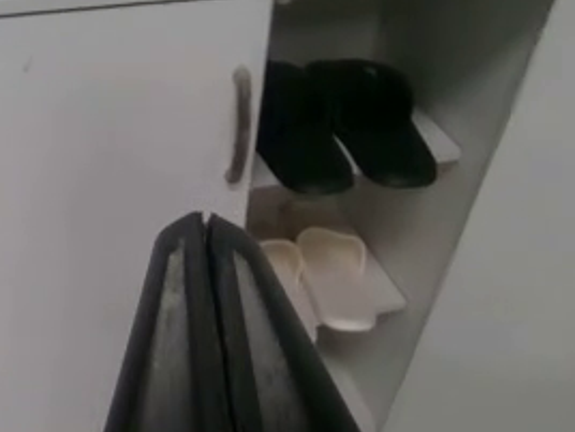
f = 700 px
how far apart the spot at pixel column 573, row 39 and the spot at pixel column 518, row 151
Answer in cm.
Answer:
around 10.1 centimeters
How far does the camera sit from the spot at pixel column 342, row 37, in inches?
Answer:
around 33.6 inches
